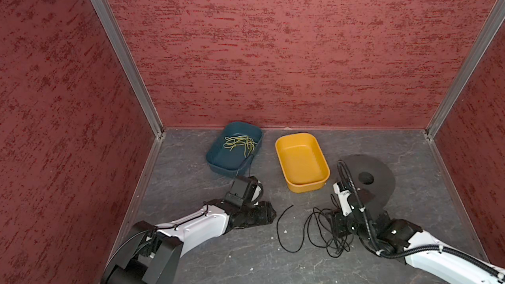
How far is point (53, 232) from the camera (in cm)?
70.3
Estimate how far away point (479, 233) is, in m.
0.988
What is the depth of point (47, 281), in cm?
69.2
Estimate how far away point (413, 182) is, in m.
1.080
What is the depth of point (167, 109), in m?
1.194
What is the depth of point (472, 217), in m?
1.014
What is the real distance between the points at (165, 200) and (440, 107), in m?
1.130
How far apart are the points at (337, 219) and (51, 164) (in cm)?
72.1
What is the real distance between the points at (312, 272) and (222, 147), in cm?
58.6
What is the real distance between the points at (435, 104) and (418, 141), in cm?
16.3
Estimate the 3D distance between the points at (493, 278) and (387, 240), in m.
0.182
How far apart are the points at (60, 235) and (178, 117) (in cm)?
63.9
